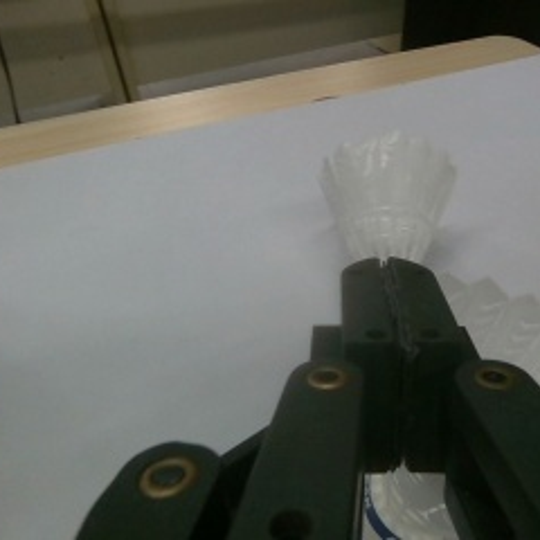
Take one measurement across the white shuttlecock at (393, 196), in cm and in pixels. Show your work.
Physical size ≈ 5.4 cm
Opposite edges: (324, 194), (445, 199)
Size in the image = √((445 − 324)² + (199 − 194)²) = 121 px
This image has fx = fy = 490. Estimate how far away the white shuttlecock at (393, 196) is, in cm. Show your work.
Distance = focal length × physical size ÷ size in the image = 490 × 5.4 ÷ 121 = 21.9 cm
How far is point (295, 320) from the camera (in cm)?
20.9
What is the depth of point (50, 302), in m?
0.21
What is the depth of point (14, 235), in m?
0.24
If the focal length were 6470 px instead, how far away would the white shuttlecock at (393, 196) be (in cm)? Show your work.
Distance = focal length × physical size ÷ size in the image = 6470 × 5.4 ÷ 121 = 288.7 cm
